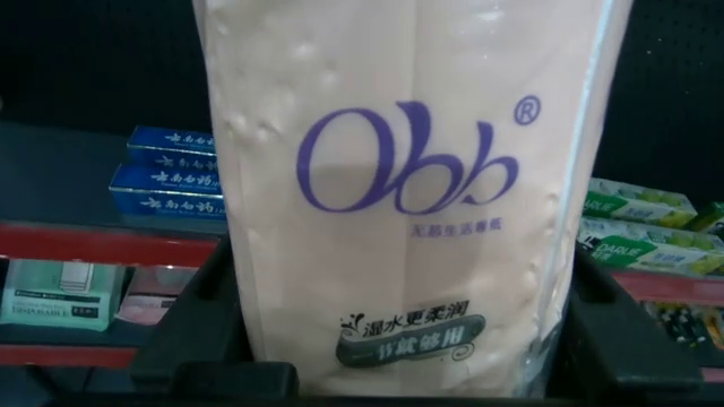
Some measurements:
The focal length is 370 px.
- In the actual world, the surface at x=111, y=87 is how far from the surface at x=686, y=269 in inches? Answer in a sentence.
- The real-world distance between the surface at x=111, y=87 and the surface at x=686, y=269 is approximately 33.0 inches.
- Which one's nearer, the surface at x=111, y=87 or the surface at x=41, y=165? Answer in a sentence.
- Weighing the surface at x=111, y=87 against the surface at x=41, y=165 for camera distance, the nearer is the surface at x=41, y=165.
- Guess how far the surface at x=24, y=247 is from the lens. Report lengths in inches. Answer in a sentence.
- Relative to the camera, the surface at x=24, y=247 sits at a depth of 14.9 inches.
